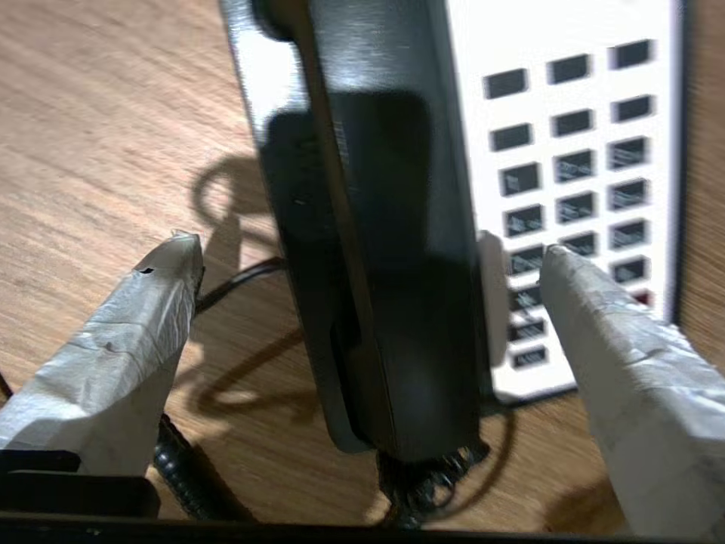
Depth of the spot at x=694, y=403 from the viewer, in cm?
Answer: It's 9.1 centimeters away.
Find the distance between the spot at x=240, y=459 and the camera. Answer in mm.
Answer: Roughly 224 millimeters.
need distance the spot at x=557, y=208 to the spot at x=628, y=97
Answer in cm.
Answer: Estimated: 4.1 centimeters.
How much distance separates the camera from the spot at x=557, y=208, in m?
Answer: It's about 0.178 meters away.
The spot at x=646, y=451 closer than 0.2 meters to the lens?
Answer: yep
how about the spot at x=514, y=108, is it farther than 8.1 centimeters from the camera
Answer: yep
